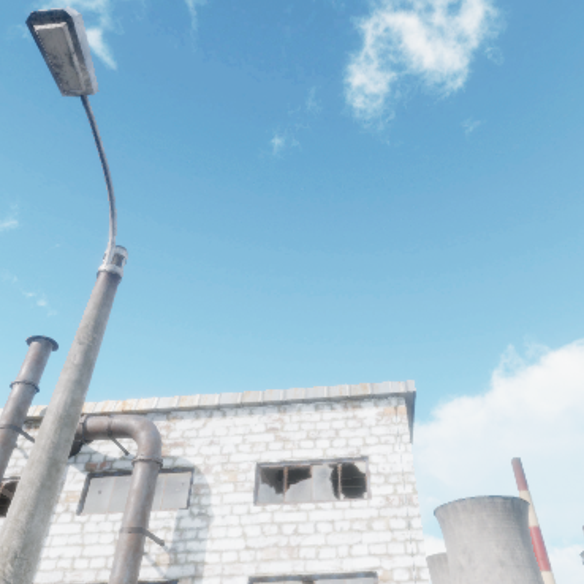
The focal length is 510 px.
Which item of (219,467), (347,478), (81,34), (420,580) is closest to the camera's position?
(81,34)

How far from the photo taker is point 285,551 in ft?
39.3

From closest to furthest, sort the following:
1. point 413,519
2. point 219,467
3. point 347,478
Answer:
point 413,519 < point 219,467 < point 347,478

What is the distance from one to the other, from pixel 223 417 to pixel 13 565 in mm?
10226

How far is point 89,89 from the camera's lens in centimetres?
569

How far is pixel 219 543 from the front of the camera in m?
12.3

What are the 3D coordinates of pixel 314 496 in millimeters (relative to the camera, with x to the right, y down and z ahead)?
(1025, 8531, 21598)

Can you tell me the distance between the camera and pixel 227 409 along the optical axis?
14.4 metres

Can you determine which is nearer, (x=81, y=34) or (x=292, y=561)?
(x=81, y=34)

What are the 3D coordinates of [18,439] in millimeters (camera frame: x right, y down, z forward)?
(-7583, 4110, 14957)

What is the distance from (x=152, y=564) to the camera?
1233cm

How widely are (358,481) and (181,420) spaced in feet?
29.4

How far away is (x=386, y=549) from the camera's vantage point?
11.6 meters

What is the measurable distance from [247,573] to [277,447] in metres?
2.91

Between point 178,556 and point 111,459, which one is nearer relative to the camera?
point 178,556

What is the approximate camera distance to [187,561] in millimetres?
12239

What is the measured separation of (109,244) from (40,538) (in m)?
3.17

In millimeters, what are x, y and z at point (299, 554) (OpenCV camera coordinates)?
(238, 5997, 11894)

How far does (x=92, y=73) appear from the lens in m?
5.68

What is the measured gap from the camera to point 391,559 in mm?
11503

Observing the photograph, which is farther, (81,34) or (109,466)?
(109,466)

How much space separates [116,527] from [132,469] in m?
1.40

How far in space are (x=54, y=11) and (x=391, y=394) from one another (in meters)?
11.4
